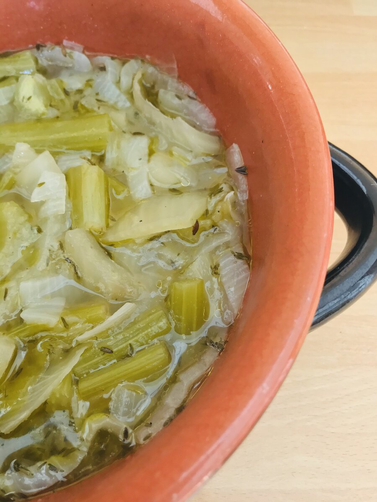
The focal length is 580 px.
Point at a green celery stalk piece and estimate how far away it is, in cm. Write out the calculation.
Pixel: (125, 340)
Edge pixels: (74, 370), (166, 316)
Size in pixels = √((166 - 74)² + (370 - 316)²) = 107 px
Real size ≈ 4.4 cm
Distance from the camera = focal length · real size / size in pixels = 580 · 4.4 / 107 = 23.9 cm
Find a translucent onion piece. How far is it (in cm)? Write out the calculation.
Pixel: (175, 396)
Edge pixels: (137, 442), (214, 349)
Size in pixels = √((214 - 137)² + (442 - 349)²) = 121 px
Real size ≈ 4.7 cm
Distance from the camera = focal length · real size / size in pixels = 580 · 4.7 / 121 = 22.5 cm
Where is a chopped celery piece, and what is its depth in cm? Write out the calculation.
Pixel: (158, 216)
Edge pixels: (101, 236), (206, 200)
Size in pixels = √((206 - 101)² + (236 - 200)²) = 111 px
Real size ≈ 4.9 cm
Distance from the camera = focal length · real size / size in pixels = 580 · 4.9 / 111 = 25.6 cm
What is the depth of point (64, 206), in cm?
25.6
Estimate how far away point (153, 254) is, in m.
0.256
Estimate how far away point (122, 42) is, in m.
0.281
